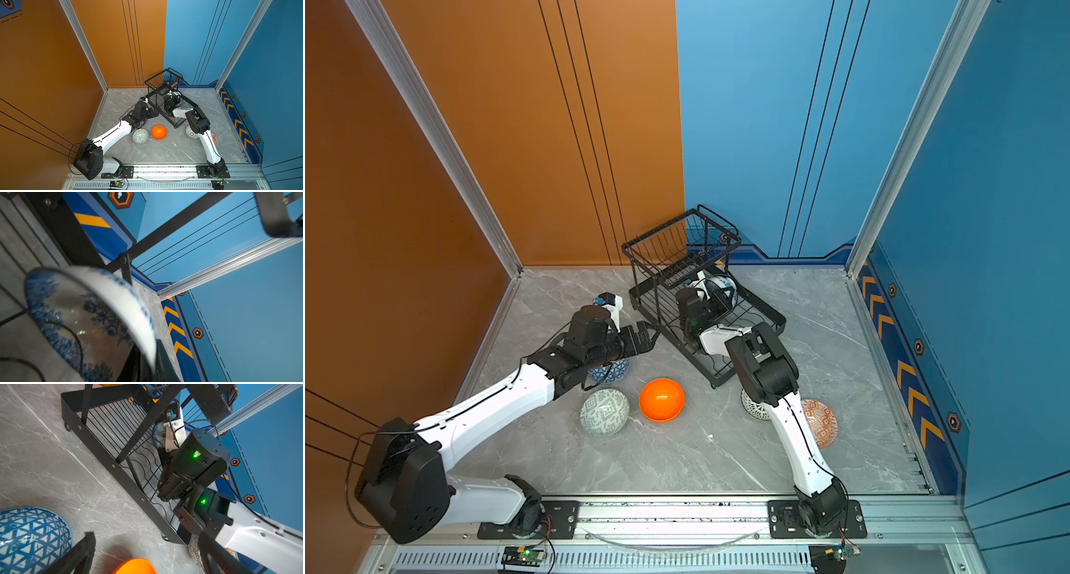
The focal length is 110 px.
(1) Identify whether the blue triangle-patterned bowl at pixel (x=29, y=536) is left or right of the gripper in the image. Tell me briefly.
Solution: From what I can see, left.
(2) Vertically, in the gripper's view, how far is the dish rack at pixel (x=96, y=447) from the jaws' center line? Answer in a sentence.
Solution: Nudge it 3.7 centimeters up.
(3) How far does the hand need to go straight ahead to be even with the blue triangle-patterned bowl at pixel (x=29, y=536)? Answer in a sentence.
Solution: The blue triangle-patterned bowl at pixel (x=29, y=536) is 4.9 centimeters ahead.
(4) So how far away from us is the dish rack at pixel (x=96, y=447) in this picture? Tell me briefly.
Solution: Looks like 23.4 centimeters.
